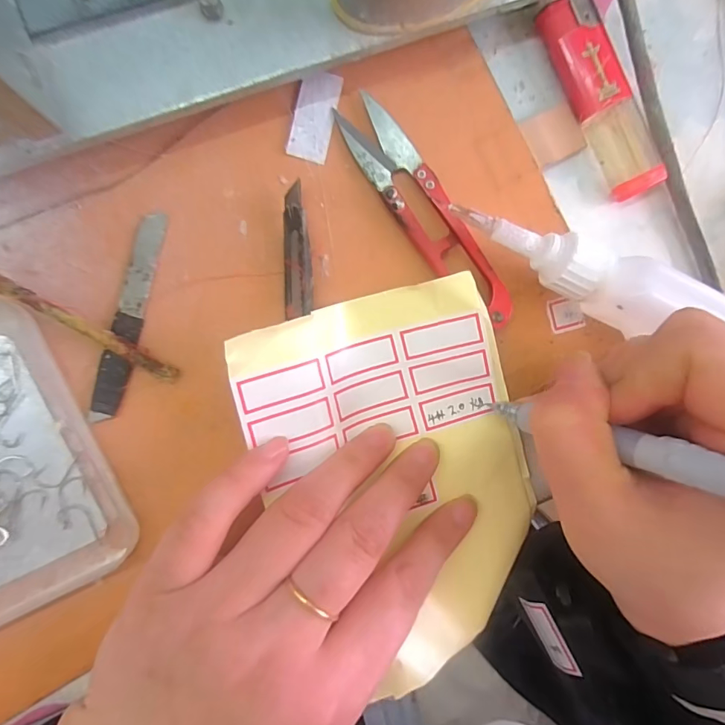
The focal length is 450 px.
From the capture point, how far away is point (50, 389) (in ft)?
0.55

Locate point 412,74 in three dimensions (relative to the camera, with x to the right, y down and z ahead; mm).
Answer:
(20, -113, 175)

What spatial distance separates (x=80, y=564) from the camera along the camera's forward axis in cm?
17.0

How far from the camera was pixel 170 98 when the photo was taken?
15.0 centimetres

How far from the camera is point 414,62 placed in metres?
0.18

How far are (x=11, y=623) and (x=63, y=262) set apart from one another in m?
0.14

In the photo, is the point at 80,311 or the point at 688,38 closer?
the point at 80,311

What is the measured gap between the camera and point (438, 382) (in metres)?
0.18

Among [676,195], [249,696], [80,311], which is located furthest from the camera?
[676,195]

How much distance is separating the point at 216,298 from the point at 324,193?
59mm

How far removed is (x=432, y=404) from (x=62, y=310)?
0.465ft

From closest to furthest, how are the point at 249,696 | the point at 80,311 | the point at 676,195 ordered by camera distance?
the point at 249,696
the point at 80,311
the point at 676,195

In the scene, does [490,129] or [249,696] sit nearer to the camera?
[249,696]

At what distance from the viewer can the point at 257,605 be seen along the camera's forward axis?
0.14 metres

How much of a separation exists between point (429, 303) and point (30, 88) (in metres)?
0.14

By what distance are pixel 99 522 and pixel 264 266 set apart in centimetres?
11.7

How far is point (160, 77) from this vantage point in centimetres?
14.9

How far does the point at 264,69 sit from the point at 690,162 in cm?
17.8

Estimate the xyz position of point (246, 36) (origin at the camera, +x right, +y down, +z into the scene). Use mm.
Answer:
(-39, -111, 152)

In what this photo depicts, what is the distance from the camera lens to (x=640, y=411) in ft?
0.44

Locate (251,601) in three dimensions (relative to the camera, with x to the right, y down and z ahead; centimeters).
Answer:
(-3.4, 7.2, 13.6)

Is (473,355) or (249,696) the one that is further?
(473,355)

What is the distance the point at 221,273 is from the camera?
6.86 inches
